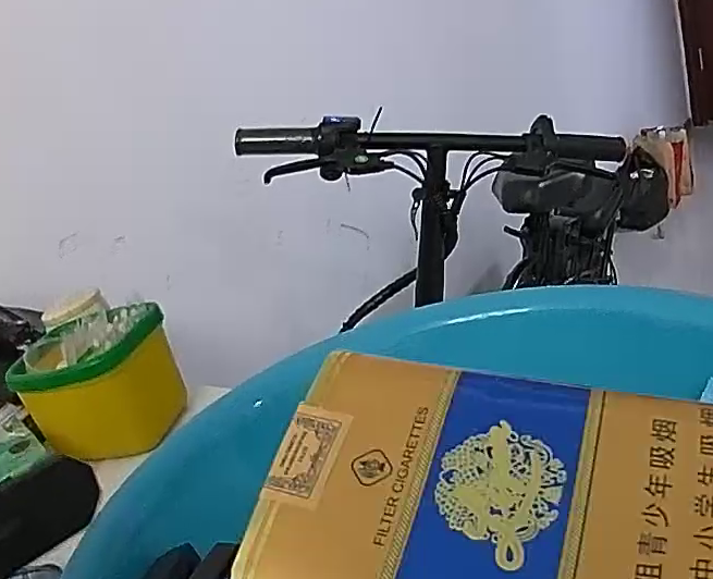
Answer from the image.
How far is it from the surface at (379, 168) over to the surface at (569, 188)? Measure in mm.
Answer:
roughly 529 mm
which is deeper the surface at (379, 168) or the surface at (8, 528)
Answer:
the surface at (379, 168)
Is the camera more than 3000 mm away from the surface at (651, 272)?
Answer:
no
Next, the distance between the surface at (197, 577) and the surface at (52, 39). Measure in mm.
Answer:
roughly 879 mm
Which object lies further away from the lens, the surface at (52, 39) or the surface at (367, 32)?
Answer:
the surface at (367, 32)
How much distance separates the camera from the surface at (197, 577)? Measure in mm.
Answer:
roughly 99 mm
What's the distance from my viewpoint to the surface at (569, 188)? Measure in mm.
Answer:
roughly 1164 mm
